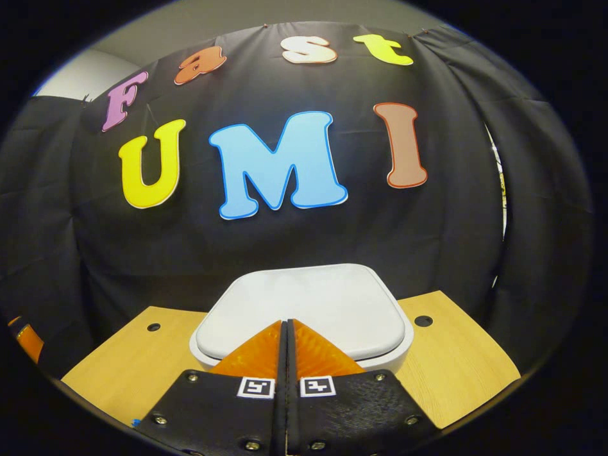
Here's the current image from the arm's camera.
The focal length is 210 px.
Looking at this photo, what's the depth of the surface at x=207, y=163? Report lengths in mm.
512 mm
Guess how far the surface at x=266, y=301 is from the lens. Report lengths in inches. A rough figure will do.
8 in
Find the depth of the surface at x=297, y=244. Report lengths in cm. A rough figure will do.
57 cm
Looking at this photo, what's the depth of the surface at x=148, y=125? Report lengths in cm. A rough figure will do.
47 cm
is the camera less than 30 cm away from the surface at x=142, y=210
No
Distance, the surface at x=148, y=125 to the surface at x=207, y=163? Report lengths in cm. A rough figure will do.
33 cm
